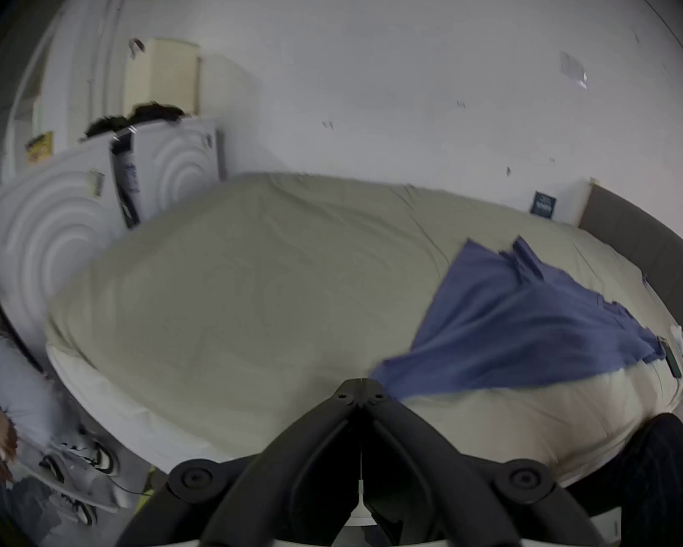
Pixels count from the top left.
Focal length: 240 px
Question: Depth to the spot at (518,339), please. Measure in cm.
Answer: 26.8 cm.

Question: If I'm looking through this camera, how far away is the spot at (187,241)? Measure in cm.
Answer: 49.5 cm.

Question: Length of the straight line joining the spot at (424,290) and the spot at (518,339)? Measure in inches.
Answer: 6.7 in.

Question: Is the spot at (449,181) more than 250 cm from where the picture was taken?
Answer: No.

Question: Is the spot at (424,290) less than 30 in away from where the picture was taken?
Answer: Yes.

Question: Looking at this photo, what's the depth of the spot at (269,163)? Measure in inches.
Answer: 48.3 in.

